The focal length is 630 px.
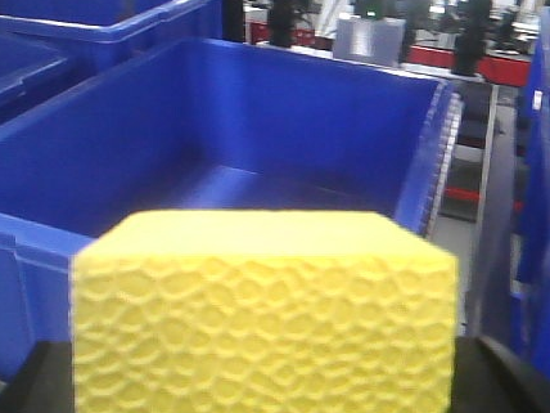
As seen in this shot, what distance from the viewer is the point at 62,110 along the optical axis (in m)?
0.635

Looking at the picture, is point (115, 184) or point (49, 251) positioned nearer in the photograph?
point (49, 251)

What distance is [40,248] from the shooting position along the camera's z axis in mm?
403

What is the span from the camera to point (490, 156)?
3.293 ft

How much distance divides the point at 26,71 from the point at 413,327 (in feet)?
2.315

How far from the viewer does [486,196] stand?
34.69 inches

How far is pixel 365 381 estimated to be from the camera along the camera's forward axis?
0.089 m

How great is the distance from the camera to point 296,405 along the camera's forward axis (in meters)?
0.089

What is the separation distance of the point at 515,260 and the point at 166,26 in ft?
1.835

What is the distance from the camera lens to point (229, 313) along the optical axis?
8.5 cm

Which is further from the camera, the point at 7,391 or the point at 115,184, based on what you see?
the point at 115,184

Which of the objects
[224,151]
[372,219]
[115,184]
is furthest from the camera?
[224,151]

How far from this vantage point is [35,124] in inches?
23.49

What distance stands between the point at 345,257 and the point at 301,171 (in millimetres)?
782

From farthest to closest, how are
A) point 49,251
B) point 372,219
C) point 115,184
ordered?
point 115,184 > point 49,251 > point 372,219

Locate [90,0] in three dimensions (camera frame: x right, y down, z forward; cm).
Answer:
(-30.5, -34.1, 105.7)

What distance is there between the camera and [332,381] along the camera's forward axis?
9.0cm

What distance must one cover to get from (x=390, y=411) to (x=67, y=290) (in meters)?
0.361

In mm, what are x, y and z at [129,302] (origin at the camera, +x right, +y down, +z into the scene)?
(-19, 13, 84)

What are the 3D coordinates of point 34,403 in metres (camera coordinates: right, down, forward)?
(-0.033, 0.027, 0.088)

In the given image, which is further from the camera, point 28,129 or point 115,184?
point 115,184

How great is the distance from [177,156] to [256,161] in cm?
11.1
